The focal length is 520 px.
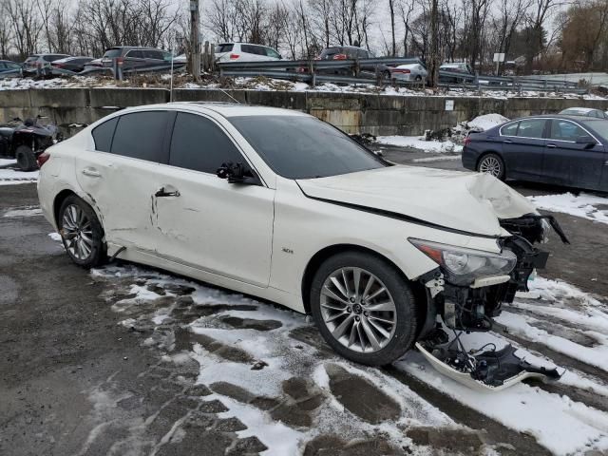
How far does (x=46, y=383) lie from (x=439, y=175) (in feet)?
10.1

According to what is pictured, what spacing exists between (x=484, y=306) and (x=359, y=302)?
2.49 ft

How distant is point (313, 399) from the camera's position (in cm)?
301

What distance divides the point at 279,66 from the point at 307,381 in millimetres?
17674

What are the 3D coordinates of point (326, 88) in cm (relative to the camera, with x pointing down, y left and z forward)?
(-519, -83, 1936)

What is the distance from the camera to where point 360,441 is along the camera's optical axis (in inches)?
104

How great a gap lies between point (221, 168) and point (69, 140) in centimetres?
242

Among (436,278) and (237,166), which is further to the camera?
(237,166)

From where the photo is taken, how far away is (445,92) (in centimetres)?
2339

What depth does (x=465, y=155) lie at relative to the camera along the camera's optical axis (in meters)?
11.3

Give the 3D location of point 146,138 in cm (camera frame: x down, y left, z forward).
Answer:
(-80, 140, 463)

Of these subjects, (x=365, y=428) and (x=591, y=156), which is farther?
(x=591, y=156)

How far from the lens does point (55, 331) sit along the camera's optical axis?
3.89m

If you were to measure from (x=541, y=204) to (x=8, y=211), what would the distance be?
854 centimetres

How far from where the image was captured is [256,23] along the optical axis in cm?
5844

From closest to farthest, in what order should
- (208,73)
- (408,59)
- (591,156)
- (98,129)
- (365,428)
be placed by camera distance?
(365,428), (98,129), (591,156), (208,73), (408,59)

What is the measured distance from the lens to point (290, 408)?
2926 millimetres

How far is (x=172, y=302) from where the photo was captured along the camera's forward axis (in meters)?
4.34

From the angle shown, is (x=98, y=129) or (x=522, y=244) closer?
(x=522, y=244)

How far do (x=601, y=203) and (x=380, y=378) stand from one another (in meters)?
7.35

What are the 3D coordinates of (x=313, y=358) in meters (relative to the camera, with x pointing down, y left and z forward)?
(0.87, -0.06, 3.46)

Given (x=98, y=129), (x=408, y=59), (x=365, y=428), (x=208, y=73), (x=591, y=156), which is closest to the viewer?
(x=365, y=428)

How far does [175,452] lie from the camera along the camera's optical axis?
255 cm
